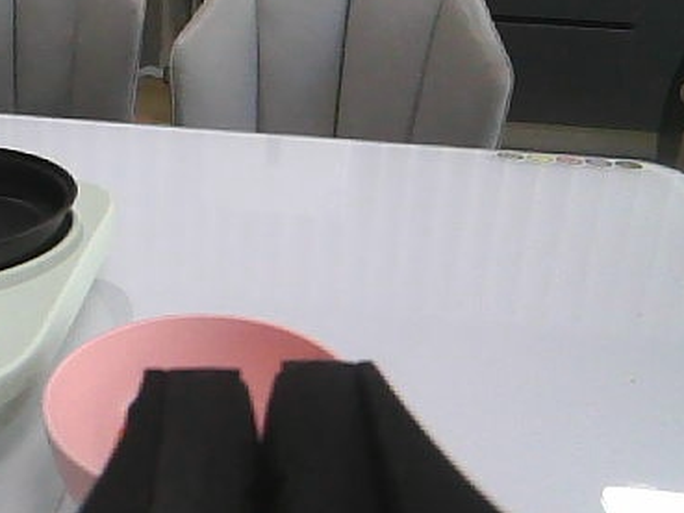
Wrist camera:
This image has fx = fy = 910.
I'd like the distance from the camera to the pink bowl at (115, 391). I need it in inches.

15.8 in.

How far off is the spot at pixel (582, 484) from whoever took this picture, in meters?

0.450 m.

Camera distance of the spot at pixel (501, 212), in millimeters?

766 mm.

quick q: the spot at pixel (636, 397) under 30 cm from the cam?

Nope.

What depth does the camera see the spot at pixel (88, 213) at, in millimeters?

531 mm.

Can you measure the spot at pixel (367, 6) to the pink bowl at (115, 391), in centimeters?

104.1 cm.

